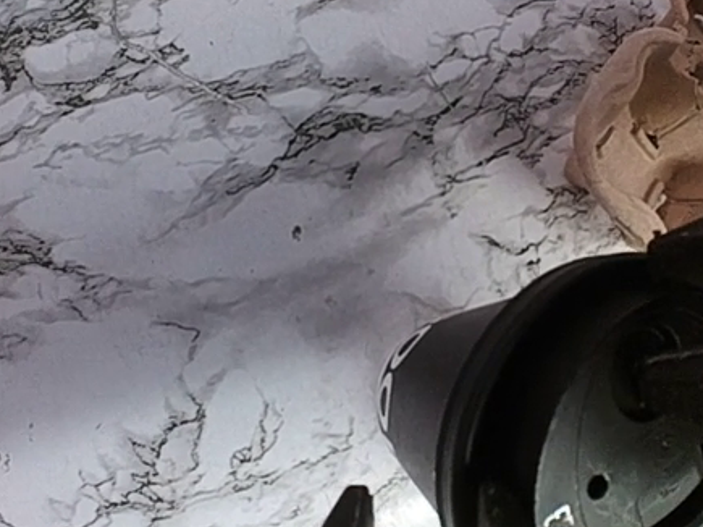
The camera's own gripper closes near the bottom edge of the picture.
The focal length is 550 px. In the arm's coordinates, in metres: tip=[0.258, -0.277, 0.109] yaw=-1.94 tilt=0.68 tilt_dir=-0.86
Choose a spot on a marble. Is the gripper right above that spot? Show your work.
Marble: at (254, 78)
Spot straight below the gripper: (425, 506)
Error right in the picture ≈ -0.029 m
Error up in the picture ≈ 0.126 m
Picture right, in the arm's axes = (cos(yaw), sin(yaw)) = (cos(-1.94), sin(-1.94)) = (-0.361, -0.933)
Picture up, in the arm's axes = (-sin(yaw), cos(yaw)) = (0.933, -0.361)
Move = error right · picture right + error up · picture up = -0.029 · (-0.361, -0.933) + 0.126 · (0.933, -0.361) = (0.128, -0.018) m
Target = tip + move = (0.258, -0.277) + (0.128, -0.018) = (0.386, -0.295) m
Distance to move = √(0.128² + (-0.018)²) = 0.129 m
Lined up (within 0.02 m)? 0.129 ≥ 0.02, so no
